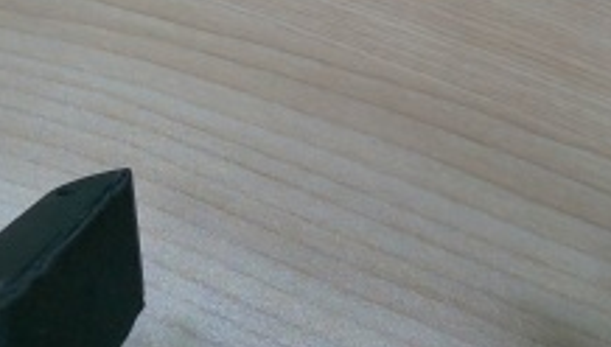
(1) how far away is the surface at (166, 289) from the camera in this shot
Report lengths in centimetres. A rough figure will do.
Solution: 12 centimetres.
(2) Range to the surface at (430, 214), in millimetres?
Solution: 128 millimetres.
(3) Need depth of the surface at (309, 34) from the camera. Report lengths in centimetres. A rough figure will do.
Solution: 16 centimetres.
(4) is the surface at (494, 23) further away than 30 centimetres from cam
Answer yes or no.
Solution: No.
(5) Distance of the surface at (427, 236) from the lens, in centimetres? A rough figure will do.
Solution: 12 centimetres.
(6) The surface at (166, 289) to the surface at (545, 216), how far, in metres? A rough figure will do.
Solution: 0.08 metres.
